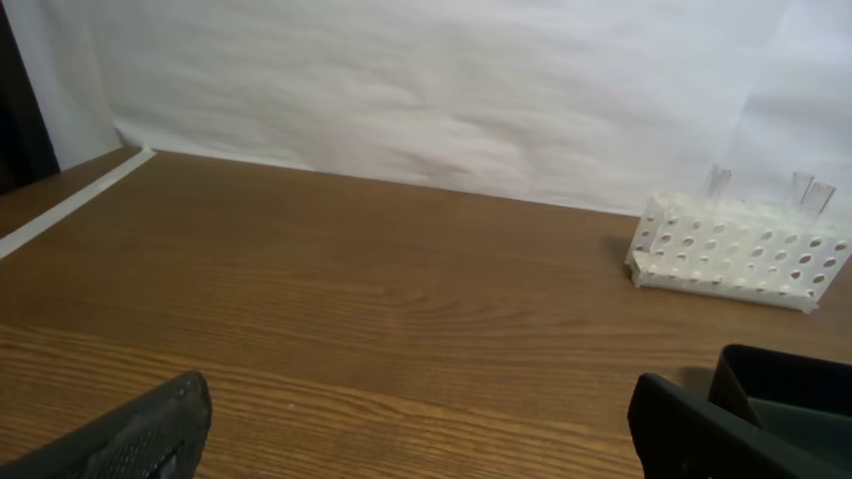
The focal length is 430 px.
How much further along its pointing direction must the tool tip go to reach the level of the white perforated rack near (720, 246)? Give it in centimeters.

32.3

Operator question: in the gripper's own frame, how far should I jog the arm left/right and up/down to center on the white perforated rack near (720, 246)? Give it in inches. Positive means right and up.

11.0, -4.7

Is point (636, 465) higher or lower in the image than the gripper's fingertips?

lower

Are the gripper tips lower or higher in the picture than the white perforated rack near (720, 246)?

lower

